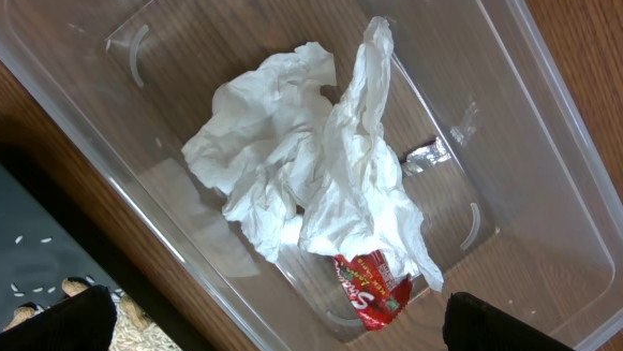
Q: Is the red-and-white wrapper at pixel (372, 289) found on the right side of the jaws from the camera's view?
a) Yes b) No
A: a
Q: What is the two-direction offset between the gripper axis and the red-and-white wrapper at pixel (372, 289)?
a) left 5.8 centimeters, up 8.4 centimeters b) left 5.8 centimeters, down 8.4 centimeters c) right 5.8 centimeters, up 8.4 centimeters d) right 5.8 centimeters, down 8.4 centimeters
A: d
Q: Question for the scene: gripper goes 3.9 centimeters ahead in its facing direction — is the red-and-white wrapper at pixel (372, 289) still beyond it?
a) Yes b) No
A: a
